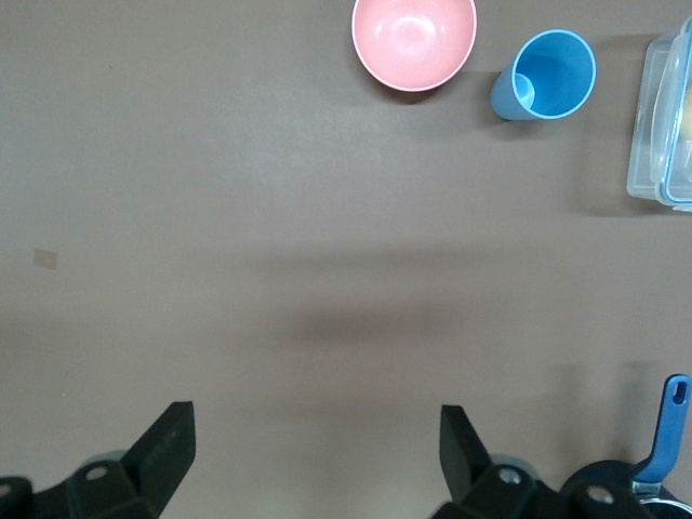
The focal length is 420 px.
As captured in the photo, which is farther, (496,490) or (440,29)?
(440,29)

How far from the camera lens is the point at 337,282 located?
553mm

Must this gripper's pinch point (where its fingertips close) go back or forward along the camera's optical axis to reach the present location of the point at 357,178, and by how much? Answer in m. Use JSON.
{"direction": "forward", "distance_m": 0.364}

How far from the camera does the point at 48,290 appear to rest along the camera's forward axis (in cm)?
55.3

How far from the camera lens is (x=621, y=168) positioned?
0.528 meters

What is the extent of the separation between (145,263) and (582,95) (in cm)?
54.6

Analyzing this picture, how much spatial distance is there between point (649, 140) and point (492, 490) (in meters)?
0.558

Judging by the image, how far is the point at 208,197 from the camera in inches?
20.93

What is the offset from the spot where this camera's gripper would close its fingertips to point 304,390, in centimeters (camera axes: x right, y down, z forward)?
(-5.1, 12.1, 41.7)

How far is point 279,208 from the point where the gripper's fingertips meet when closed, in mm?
399

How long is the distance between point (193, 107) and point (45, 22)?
0.635ft

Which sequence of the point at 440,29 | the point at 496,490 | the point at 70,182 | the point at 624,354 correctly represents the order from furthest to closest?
the point at 624,354, the point at 70,182, the point at 440,29, the point at 496,490

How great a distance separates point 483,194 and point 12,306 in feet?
2.106

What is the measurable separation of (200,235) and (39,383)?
0.317 metres

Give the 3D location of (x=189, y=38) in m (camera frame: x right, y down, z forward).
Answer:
(-0.190, -0.267, 0.497)

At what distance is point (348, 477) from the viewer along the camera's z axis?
0.608 meters

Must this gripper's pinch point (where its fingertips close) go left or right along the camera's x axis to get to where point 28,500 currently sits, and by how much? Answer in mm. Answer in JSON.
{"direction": "left", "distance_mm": 67}

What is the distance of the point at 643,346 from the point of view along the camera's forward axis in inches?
22.53

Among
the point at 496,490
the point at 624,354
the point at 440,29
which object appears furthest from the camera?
the point at 624,354

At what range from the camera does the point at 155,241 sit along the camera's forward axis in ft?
1.777

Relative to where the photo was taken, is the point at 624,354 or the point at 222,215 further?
the point at 624,354

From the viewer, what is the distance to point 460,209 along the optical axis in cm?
53.6

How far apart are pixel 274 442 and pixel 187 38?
0.543 m

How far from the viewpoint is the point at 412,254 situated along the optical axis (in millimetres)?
547

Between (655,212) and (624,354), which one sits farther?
(624,354)

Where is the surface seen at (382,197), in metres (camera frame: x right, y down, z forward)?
(0.042, -0.081, 0.533)

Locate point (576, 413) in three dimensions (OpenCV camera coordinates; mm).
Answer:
(325, 217, 590)
